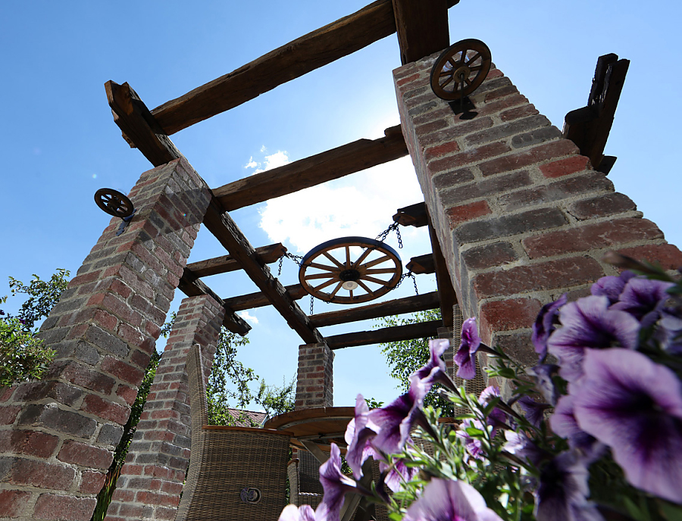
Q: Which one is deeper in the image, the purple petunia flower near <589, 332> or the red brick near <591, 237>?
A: red brick
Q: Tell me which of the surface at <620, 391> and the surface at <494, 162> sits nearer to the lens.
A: surface at <620, 391>
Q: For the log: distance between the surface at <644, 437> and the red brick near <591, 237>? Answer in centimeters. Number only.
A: 33.9
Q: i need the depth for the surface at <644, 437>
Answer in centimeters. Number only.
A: 34.6
